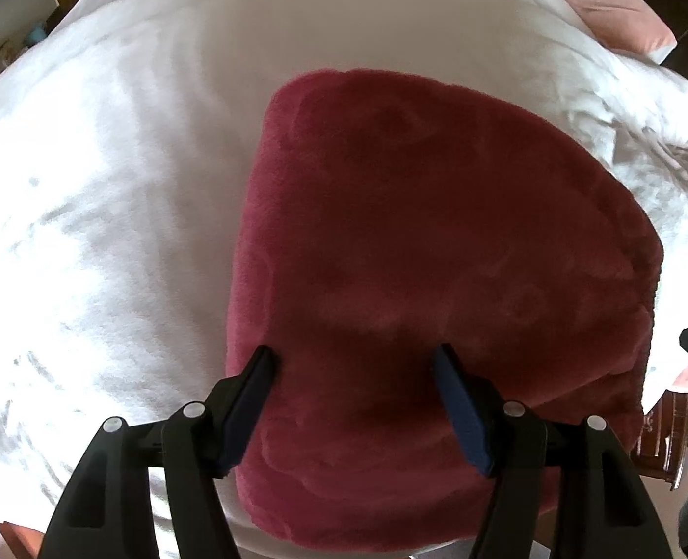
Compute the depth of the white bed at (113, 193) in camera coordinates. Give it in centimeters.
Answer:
18.0
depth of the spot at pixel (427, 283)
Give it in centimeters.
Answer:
11.8
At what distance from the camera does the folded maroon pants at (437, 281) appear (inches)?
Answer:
4.7
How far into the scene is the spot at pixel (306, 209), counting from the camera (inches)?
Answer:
4.6
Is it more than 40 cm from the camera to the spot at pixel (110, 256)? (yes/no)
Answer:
No
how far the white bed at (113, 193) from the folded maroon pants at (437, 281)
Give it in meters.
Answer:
0.237
